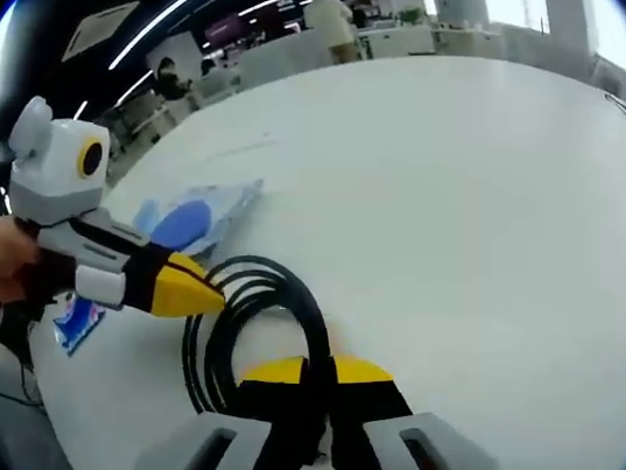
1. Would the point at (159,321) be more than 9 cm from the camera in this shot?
Yes.
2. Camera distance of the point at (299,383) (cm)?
Around 7.7 cm.
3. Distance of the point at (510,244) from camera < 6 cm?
No.
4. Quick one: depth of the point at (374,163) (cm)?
Around 24.4 cm.
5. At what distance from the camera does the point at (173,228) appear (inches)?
Around 10.4 in.
